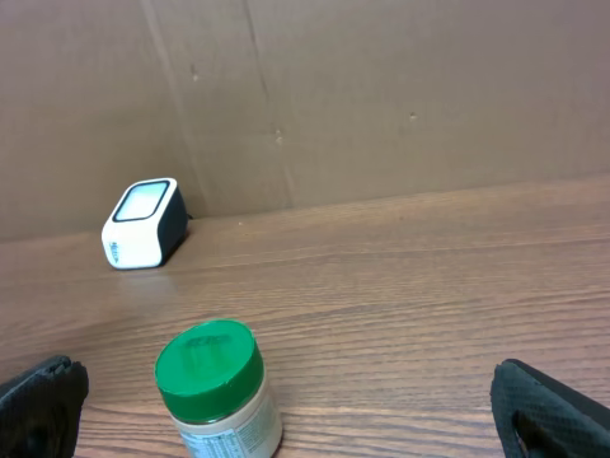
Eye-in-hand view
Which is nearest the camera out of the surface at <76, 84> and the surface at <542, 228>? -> The surface at <542, 228>
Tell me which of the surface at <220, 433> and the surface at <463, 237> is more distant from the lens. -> The surface at <463, 237>
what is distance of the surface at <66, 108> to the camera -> 25.8 inches
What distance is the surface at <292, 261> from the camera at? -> 20.0 inches
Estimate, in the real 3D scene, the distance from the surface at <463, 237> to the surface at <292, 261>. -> 8.0 inches
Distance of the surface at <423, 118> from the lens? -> 22.1 inches
